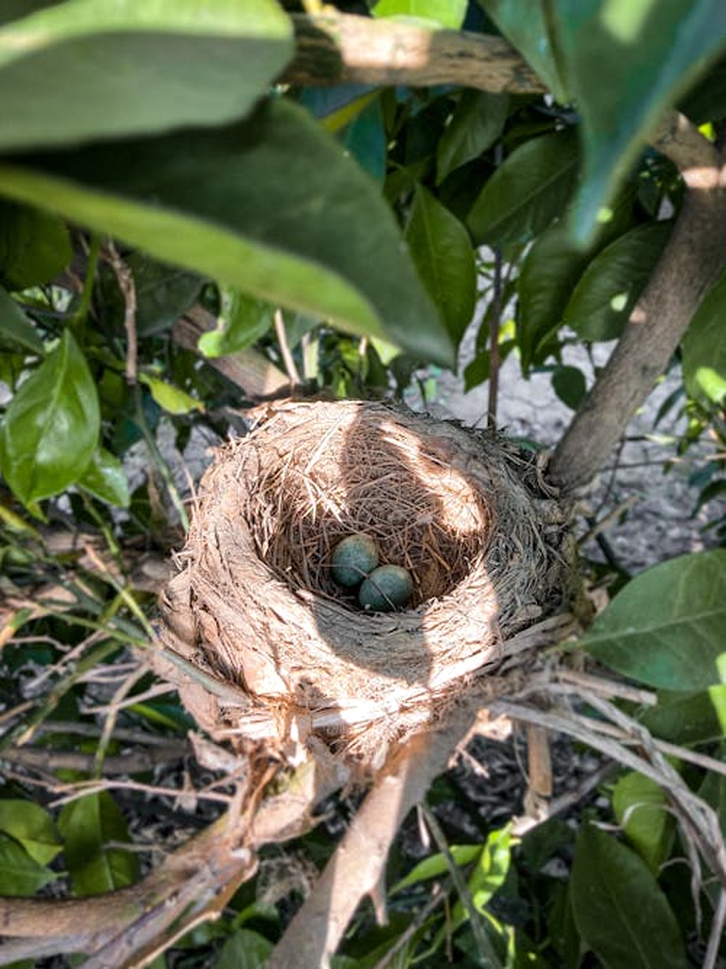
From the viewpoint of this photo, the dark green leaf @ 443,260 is 25 inches away.
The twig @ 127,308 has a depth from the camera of 25 inches.
